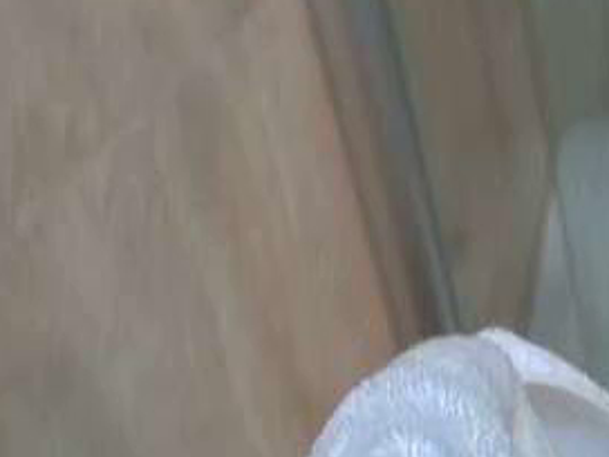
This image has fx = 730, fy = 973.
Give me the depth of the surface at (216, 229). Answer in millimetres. 419
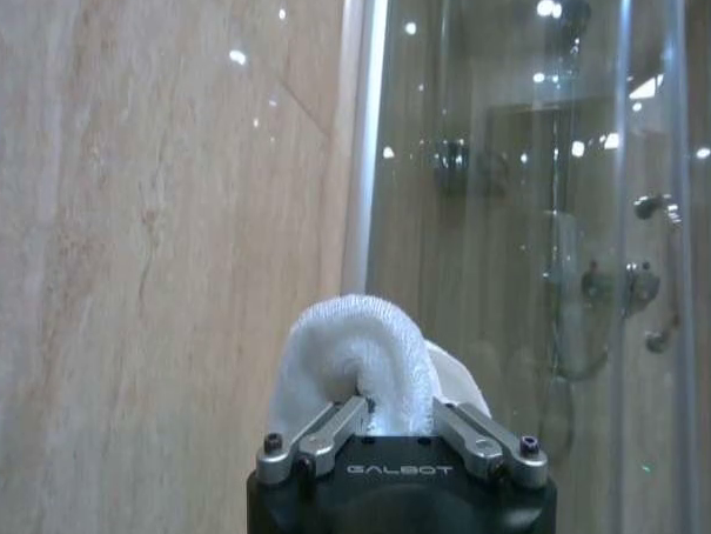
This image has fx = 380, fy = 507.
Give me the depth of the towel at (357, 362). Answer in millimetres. 172
